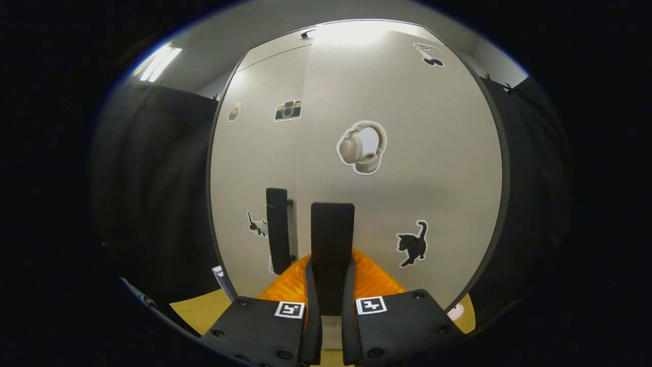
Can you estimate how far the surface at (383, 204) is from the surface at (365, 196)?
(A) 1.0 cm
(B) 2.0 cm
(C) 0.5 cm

(B) 2.0 cm

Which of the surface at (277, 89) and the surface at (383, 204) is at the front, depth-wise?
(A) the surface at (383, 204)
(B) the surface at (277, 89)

(A) the surface at (383, 204)

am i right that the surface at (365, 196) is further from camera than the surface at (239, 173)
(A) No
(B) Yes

(A) No

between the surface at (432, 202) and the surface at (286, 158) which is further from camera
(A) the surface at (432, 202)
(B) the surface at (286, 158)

(B) the surface at (286, 158)

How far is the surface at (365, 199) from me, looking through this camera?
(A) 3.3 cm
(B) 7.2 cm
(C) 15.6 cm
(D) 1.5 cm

(C) 15.6 cm

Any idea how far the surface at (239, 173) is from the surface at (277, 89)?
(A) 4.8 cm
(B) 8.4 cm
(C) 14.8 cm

(C) 14.8 cm

